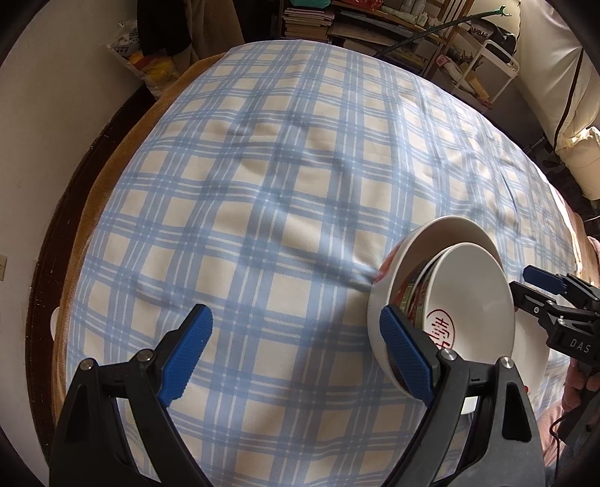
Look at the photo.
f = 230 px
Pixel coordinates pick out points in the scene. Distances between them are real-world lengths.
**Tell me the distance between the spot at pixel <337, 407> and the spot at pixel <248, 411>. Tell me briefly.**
Roughly 6.8 cm.

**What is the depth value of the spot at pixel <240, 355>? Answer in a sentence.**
Its depth is about 14.9 cm.

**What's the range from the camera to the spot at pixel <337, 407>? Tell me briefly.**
Roughly 14.4 cm.

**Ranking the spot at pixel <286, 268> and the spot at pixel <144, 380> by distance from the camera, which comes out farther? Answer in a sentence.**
The spot at pixel <286, 268> sits farther back.

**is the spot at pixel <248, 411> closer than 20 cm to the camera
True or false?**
true

